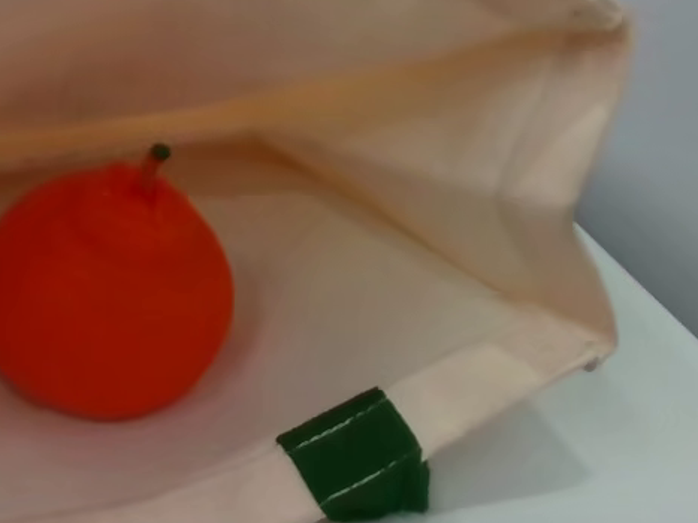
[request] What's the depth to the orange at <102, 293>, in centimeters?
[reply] I'd say 28.0 centimeters.
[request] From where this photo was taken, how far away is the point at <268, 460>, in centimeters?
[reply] Its depth is about 29.0 centimeters.
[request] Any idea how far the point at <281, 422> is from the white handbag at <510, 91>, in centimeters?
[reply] I get 14.3 centimeters.
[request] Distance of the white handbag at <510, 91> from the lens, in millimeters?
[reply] Somewhere near 329 millimeters.
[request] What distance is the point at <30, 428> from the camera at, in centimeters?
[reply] The point at <30, 428> sits about 28.8 centimeters away.
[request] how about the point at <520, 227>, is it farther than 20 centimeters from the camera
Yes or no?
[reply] yes
